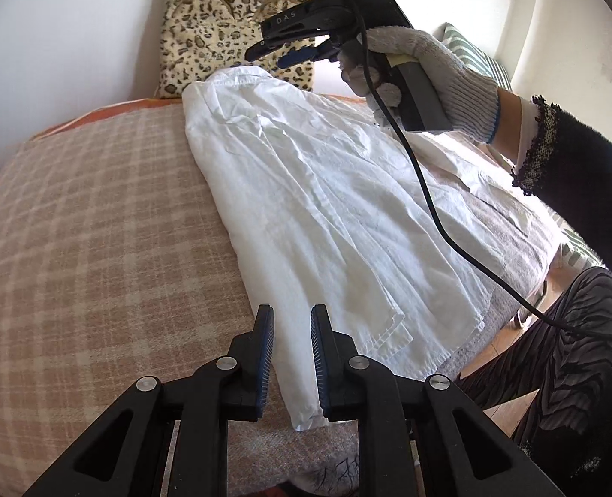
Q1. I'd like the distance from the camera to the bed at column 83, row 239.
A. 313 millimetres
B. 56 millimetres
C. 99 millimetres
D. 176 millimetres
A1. D

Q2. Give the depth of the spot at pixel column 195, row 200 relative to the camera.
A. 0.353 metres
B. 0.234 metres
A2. B

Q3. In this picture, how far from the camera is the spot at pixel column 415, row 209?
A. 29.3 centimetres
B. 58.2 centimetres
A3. A

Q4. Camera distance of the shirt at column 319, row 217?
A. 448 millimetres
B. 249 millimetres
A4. B

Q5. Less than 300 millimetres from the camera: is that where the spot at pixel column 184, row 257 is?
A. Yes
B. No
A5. A

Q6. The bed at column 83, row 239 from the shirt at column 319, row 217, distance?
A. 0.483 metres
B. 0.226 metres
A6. B

